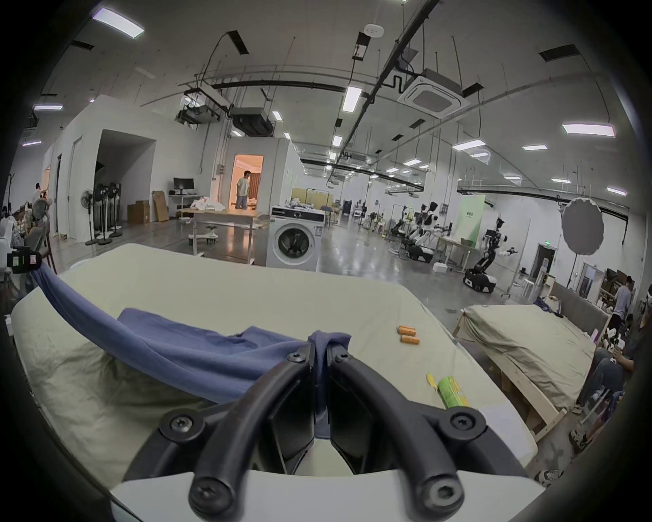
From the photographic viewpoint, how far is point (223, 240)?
3569 millimetres

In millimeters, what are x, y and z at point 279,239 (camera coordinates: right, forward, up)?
(-527, 2128, 254)

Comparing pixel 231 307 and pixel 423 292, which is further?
pixel 423 292

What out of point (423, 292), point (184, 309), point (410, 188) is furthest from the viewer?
point (410, 188)

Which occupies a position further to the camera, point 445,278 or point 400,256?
point 400,256

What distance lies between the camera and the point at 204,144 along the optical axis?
5049mm

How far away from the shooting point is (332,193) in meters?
7.833

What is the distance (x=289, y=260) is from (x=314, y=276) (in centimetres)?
118.2

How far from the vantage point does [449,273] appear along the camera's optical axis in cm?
400.6

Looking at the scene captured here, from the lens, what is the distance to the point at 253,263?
258.8 centimetres

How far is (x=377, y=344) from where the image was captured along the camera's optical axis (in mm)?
586

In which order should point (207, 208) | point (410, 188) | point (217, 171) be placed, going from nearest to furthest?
point (207, 208) < point (217, 171) < point (410, 188)

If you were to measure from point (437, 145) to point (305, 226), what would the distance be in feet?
22.216

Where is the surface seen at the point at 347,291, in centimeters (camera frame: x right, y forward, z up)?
(10.3, 93.8, -14.8)

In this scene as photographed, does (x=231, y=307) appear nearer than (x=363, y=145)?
Yes

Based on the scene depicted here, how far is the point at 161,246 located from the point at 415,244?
554.1 cm

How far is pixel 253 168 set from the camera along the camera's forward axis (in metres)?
6.538

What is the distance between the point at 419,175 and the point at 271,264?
26.699 feet

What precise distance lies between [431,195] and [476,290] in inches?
168.13

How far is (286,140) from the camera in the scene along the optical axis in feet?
19.565

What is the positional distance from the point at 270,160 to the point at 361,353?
23.447 feet

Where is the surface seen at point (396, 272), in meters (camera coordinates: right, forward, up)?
(1.292, 3.403, -0.205)

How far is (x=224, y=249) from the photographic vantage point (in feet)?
9.770
